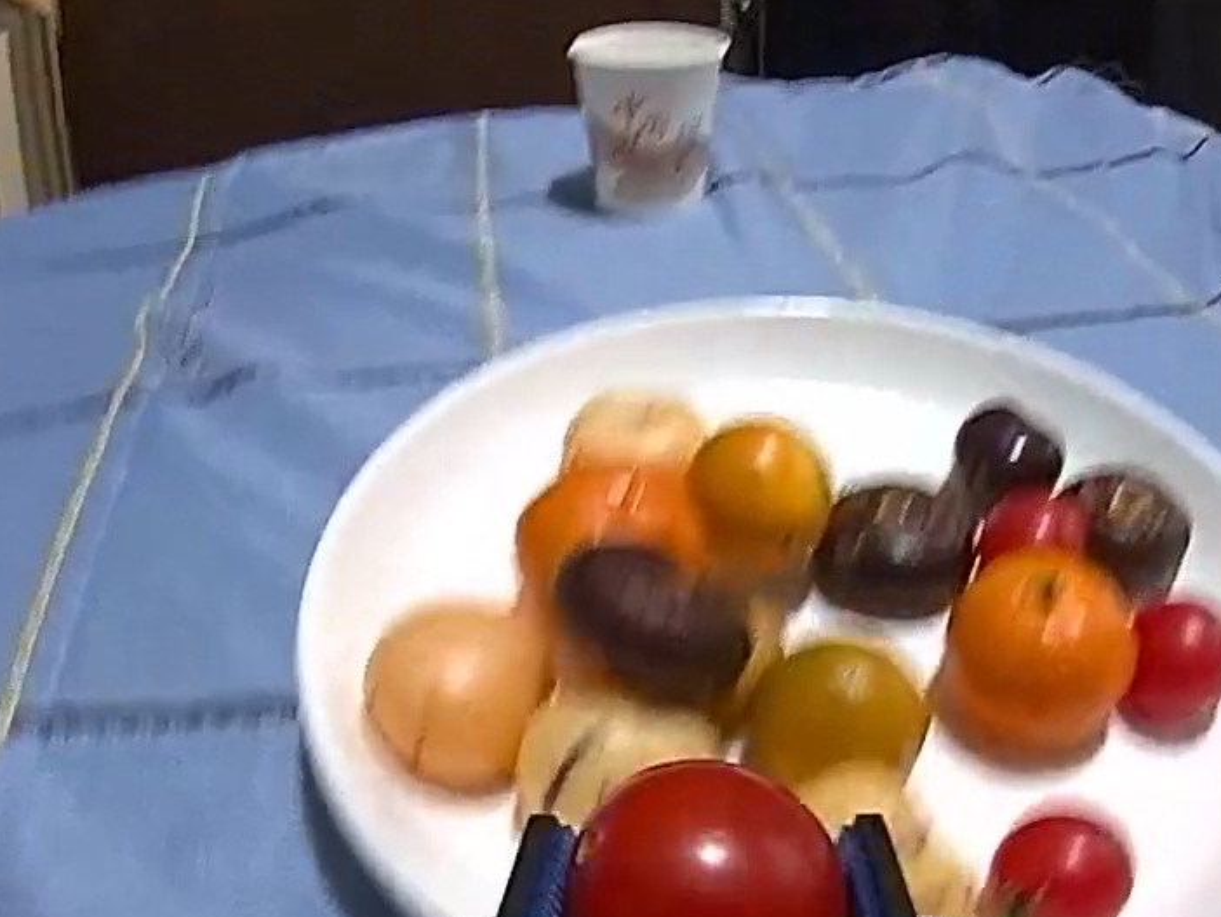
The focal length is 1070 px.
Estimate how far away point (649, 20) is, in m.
1.196
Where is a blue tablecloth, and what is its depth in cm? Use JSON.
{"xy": [20, 658], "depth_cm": 26.7}
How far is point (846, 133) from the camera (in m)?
0.582
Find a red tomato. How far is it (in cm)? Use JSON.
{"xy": [707, 898], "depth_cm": 10.2}
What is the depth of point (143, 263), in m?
0.461
